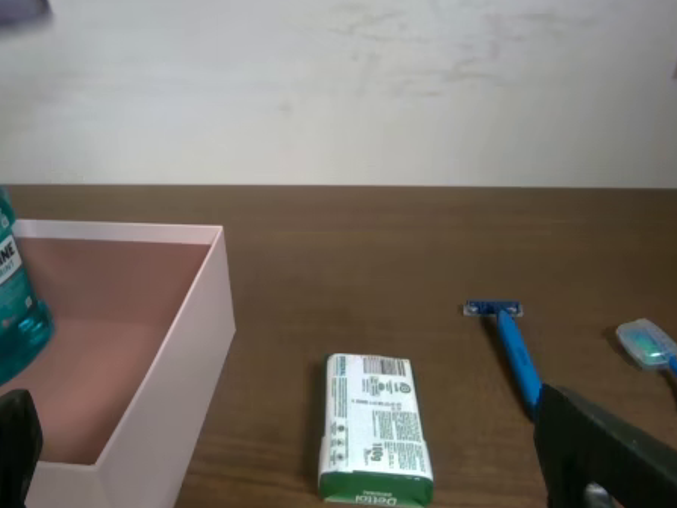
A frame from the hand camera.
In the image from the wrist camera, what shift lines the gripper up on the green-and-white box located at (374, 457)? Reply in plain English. 5 centimetres to the right and 13 centimetres down, then it's aligned.
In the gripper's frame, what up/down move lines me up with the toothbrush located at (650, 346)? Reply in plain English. The up/down offset of the toothbrush located at (650, 346) from the tool axis, in the gripper's own frame, is 13 centimetres down.
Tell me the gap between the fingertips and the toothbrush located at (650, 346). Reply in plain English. It measures 34 centimetres.
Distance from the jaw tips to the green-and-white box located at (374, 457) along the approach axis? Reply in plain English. Around 11 centimetres to go.
